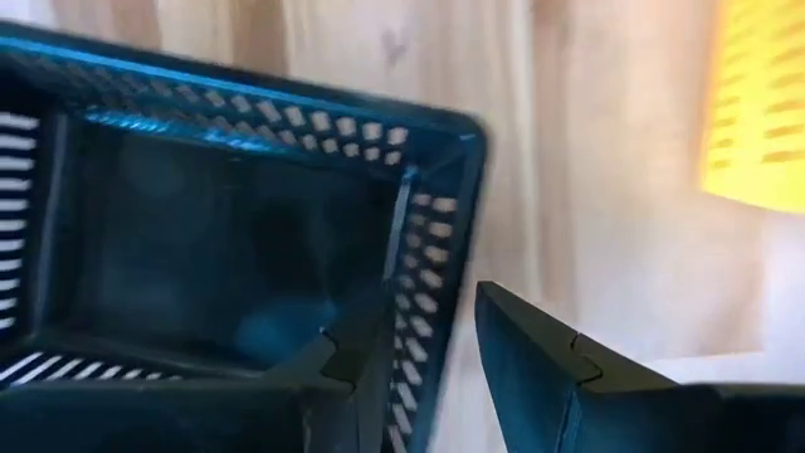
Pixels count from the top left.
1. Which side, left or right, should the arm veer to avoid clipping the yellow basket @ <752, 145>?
Left
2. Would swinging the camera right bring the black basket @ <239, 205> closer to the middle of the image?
No
